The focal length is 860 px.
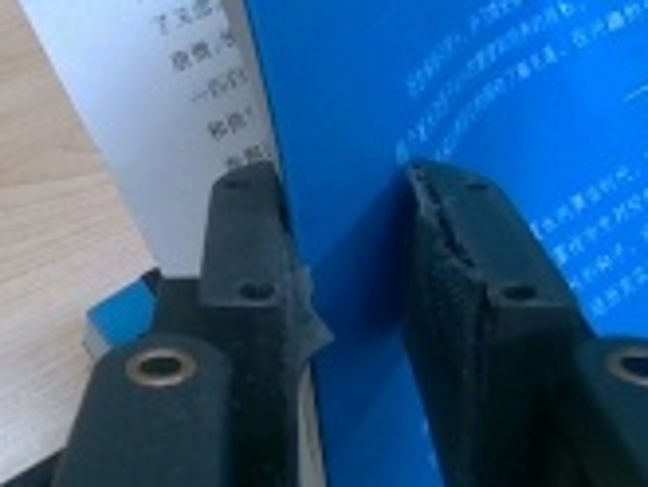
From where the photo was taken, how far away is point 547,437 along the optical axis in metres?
0.076

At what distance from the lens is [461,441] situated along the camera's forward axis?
0.256ft

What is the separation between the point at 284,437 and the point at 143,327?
0.179 m

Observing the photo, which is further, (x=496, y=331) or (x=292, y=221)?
(x=292, y=221)

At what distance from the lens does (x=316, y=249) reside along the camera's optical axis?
0.098 meters

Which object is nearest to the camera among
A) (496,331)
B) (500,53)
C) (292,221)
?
(496,331)

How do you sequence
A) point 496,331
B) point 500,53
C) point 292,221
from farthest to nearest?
point 500,53
point 292,221
point 496,331

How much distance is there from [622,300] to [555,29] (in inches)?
1.90

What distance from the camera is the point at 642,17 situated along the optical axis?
0.493ft

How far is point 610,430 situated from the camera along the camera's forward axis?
2.56 inches

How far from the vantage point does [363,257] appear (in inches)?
4.04

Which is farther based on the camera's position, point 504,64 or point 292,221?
point 504,64

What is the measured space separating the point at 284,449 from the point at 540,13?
3.11 inches

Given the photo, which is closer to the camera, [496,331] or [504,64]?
[496,331]

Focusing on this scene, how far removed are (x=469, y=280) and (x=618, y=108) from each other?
3.13 inches

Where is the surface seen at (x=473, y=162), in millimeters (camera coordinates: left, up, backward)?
(-20, 11, -118)

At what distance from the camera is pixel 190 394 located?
2.67 inches

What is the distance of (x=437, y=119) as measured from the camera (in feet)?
0.357

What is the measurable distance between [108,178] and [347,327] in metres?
0.229

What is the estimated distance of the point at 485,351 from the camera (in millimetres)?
75

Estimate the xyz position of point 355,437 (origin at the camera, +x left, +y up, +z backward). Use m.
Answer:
(-0.003, -0.023, -0.102)

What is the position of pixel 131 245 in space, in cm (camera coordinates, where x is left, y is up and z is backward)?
(6.9, -0.1, -30.2)

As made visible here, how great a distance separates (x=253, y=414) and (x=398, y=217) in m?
0.037
